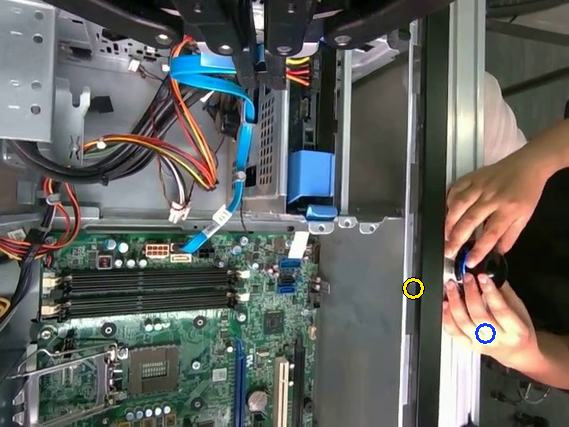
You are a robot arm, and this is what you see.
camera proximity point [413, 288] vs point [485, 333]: point [413, 288]
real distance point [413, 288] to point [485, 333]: 275 mm
